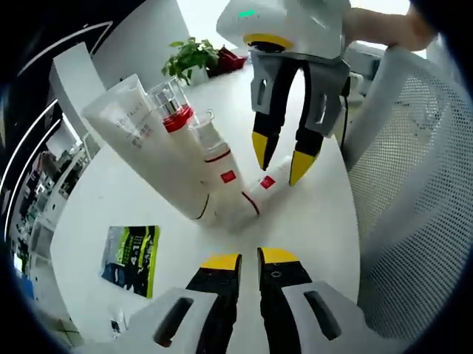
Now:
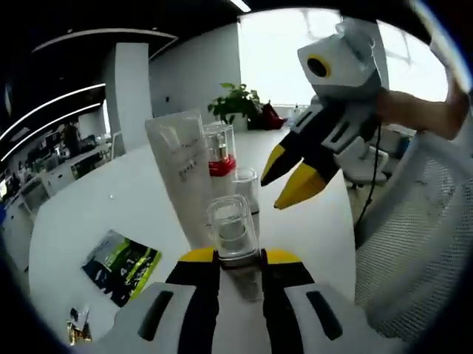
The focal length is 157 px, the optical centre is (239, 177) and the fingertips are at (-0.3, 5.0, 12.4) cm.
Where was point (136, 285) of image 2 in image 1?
[148, 267]
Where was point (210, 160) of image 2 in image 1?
[163, 117]
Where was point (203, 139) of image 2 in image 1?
[148, 100]
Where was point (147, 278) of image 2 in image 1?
[155, 257]
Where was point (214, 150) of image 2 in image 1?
[164, 106]
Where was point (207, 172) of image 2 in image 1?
[164, 131]
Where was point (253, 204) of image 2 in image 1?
[223, 145]
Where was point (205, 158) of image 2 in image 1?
[157, 117]
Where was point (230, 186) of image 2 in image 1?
[192, 135]
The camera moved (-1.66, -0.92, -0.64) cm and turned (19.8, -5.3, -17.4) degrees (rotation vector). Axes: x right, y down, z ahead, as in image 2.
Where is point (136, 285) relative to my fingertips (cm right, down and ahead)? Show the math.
Same point in image 1: (148, 267)
Lens distortion: too large to triangulate
Depth by eye ~ 14.3 cm
Right of the camera ~ -14.4 cm
Down from the camera ~ 15.1 cm
From the fingertips = (right, down, depth) - fingertips = (-14.4, 15.1, 14.3) - (-0.3, 5.0, 12.4) = (-14.1, 10.1, 1.9) cm
Would closing now pinch that exact spot? no
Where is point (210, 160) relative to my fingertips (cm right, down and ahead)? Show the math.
Same point in image 1: (163, 117)
Lens distortion: too large to triangulate
Depth by eye ~ 16.1 cm
Right of the camera = (x - centre x) * depth / focal length = (210 - 239) * 16.1 / 157 = -3.0 cm
Down from the camera = (y - centre y) * depth / focal length = (160 - 177) * 16.1 / 157 = -1.7 cm
From the fingertips = (right, down, depth) - fingertips = (-3.0, -1.7, 16.1) - (-0.3, 5.0, 12.4) = (-2.7, -6.7, 3.7) cm
Would closing now pinch that exact spot? no
